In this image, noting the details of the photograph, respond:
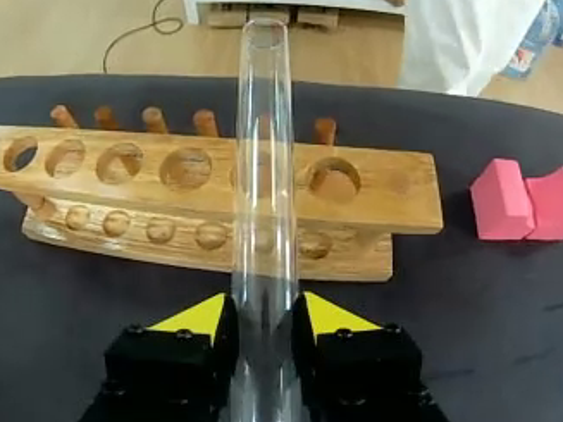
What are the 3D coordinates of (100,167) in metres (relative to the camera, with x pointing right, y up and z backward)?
(-0.080, 0.017, -0.146)

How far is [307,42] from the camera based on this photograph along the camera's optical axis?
137.5cm

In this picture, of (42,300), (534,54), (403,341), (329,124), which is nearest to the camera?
(403,341)

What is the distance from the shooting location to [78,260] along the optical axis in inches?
8.29

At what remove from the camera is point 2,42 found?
146.9 centimetres

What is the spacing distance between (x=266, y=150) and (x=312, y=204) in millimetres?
29

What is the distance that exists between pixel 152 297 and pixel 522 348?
0.237 meters

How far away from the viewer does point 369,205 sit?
0.137m

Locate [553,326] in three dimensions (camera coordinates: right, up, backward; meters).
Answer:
(0.188, -0.088, -0.193)

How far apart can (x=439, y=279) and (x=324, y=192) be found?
4.64 inches

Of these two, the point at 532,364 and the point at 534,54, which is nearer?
the point at 532,364

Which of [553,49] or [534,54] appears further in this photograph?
[553,49]

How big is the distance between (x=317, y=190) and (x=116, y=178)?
85 millimetres

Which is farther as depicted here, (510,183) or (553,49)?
(553,49)

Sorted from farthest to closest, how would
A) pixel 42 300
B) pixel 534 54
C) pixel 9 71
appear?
pixel 9 71 → pixel 534 54 → pixel 42 300

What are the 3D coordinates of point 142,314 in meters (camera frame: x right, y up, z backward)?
(-0.081, -0.063, -0.199)

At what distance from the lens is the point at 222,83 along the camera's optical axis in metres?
0.274

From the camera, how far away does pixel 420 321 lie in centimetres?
20.0

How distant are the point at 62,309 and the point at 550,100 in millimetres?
1827

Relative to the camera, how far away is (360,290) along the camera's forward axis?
0.209 meters

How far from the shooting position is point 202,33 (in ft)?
4.651

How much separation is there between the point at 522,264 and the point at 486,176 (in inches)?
2.75

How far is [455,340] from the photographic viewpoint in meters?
0.195
